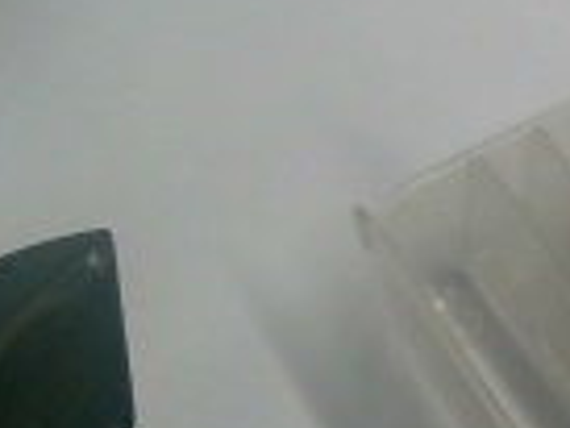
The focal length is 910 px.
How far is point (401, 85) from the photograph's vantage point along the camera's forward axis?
34.5 centimetres

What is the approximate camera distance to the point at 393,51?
1.160 ft

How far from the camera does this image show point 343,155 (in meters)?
0.331

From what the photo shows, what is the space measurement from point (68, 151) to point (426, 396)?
159mm

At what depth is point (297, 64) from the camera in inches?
14.01

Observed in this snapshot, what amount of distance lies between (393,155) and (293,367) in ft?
0.285

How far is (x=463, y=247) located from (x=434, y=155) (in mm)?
42

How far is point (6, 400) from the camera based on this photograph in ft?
0.244

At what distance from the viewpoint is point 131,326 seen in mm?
308

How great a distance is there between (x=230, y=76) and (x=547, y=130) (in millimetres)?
136

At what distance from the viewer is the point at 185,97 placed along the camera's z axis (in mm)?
354

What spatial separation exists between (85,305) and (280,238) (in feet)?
0.764

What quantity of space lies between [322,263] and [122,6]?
14.5 centimetres

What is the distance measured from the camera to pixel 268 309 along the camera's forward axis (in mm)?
304

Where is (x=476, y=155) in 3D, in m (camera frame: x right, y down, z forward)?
(0.056, -0.017, 0.261)

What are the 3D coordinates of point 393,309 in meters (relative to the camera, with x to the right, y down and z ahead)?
(0.036, 0.031, 0.297)

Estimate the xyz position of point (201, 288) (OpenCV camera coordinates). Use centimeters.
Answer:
(-2.6, 2.5, 31.1)

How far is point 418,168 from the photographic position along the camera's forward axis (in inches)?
12.75
